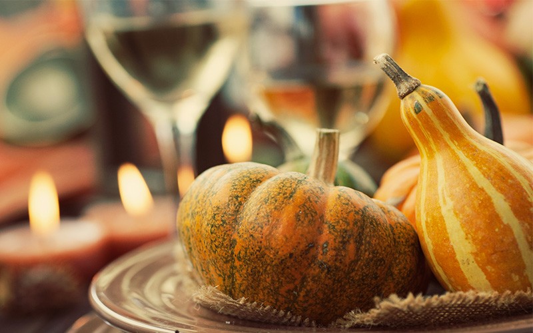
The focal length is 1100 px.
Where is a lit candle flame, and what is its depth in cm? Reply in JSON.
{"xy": [43, 204], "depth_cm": 75.5}
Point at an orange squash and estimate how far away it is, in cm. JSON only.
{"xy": [297, 238], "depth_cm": 44.7}
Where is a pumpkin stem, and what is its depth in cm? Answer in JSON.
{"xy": [490, 112], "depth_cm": 50.1}
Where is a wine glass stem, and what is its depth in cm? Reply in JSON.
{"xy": [167, 152], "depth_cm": 75.6}
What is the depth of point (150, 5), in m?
0.699
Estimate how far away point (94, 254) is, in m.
0.720
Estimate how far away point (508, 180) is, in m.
0.449
